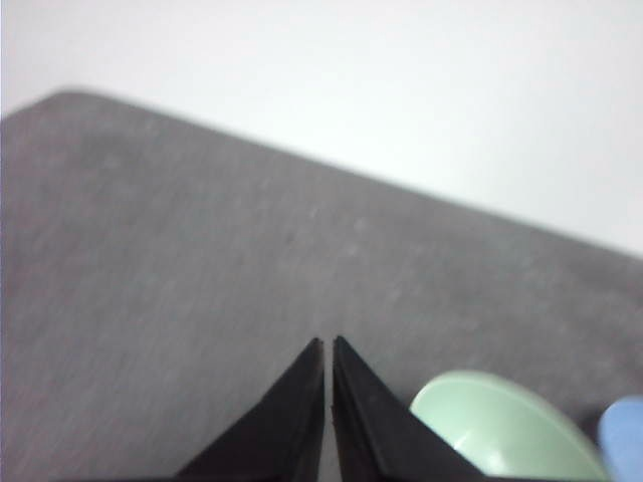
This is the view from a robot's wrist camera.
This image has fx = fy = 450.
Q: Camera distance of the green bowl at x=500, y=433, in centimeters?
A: 32.6 cm or so.
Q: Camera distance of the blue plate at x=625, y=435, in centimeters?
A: 39.1 cm or so.
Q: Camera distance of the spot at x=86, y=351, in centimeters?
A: 30.6 cm or so.
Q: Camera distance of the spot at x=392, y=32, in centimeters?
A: 67.8 cm or so.
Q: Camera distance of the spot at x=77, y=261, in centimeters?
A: 37.9 cm or so.
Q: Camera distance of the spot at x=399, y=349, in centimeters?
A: 41.5 cm or so.
